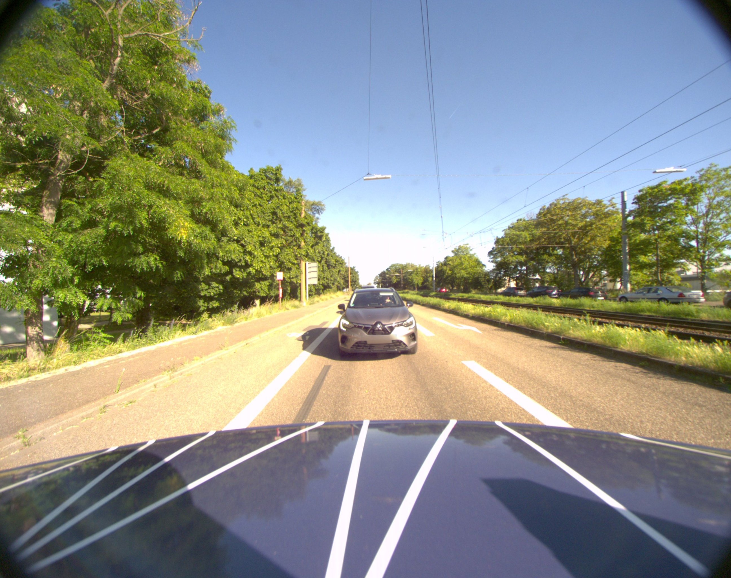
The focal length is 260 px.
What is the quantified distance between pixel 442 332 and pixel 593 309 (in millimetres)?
11711

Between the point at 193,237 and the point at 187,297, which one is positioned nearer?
the point at 193,237

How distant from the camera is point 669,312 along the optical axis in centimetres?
1147

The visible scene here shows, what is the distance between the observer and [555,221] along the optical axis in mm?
31183

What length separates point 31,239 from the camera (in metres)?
5.27

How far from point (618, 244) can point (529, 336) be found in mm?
33468

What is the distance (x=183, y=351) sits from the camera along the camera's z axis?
7.38 metres

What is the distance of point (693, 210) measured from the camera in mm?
21165

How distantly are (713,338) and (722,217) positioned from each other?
2679cm

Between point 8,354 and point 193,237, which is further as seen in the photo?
point 8,354

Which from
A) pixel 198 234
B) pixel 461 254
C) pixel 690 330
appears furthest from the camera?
pixel 461 254

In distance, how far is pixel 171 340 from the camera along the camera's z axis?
890cm

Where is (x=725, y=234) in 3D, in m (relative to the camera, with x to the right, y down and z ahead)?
(31.41, -4.97, 22.47)

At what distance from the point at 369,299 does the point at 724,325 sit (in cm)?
1288

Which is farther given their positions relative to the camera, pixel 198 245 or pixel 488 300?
pixel 488 300

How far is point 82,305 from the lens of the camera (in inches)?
243

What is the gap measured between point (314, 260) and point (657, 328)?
98.8ft

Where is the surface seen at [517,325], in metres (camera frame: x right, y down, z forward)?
(5.20, 1.15, 8.87)

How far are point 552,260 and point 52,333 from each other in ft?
209

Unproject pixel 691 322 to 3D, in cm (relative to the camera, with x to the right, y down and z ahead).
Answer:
(1266, 120, 1000)

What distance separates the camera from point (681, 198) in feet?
82.8

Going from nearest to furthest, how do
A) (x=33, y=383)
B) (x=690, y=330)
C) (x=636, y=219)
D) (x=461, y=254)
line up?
(x=33, y=383), (x=690, y=330), (x=636, y=219), (x=461, y=254)

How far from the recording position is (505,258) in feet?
161
